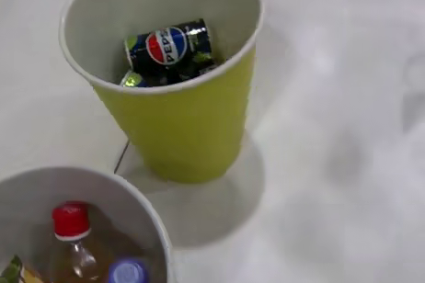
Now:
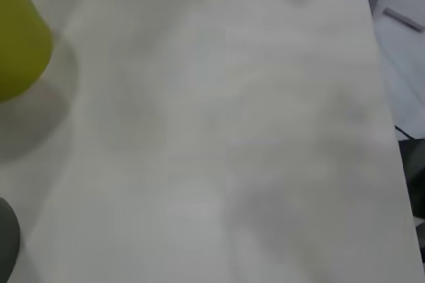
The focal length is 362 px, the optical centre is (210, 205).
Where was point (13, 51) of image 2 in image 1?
[221, 155]
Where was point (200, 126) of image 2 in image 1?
[374, 274]
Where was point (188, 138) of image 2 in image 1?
out of view
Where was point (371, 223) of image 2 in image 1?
out of view
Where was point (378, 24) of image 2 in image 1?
out of view
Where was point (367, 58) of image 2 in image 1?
out of view
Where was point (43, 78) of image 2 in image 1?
[228, 174]
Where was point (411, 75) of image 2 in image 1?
out of view
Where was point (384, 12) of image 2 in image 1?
out of view
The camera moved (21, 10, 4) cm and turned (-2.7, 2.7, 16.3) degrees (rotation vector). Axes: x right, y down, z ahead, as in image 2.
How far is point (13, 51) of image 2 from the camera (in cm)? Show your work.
In image 1: (221, 155)
Lens distortion: small
Corrected for the turn = (221, 155) rotated by (2.7, -2.7, -16.3) degrees = (187, 139)
Shift in x = 187 − 13 = 174 px
Pixels from centre = 187 − 210 = -23 px
Depth = (focal length × move right − pixels from centre × move ahead) / shift = (362 × 21 − (-23) × 4) / 174 = (7602 − (-92)) / 174 = 7694 / 174 = 44.2 cm
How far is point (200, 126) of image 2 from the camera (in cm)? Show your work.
In image 1: (374, 274)
Lens distortion: small
Corrected for the turn = (374, 274) rotated by (2.7, -2.7, -16.3) degrees = (363, 210)
Shift in x = 363 − 200 = 163 px
Pixels from centre = 363 − 210 = 153 px
Depth = (focal length × move right − pixels from centre × move ahead) / shift = (362 × 21 − 153 × 4) / 163 = (7602 − 612) / 163 = 6990 / 163 = 42.9 cm
